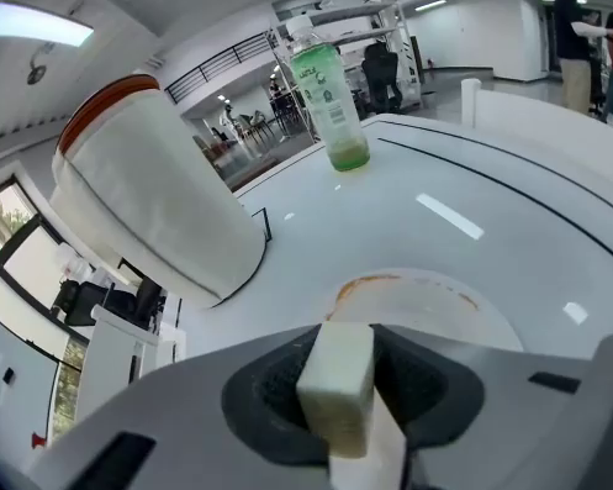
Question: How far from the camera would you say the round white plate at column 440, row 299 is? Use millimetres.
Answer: 99

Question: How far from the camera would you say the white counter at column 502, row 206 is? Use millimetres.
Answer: 111

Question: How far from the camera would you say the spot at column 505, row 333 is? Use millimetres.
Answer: 62

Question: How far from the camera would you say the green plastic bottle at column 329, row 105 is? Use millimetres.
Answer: 203

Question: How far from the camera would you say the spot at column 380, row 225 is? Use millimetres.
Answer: 174

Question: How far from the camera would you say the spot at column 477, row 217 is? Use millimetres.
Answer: 121

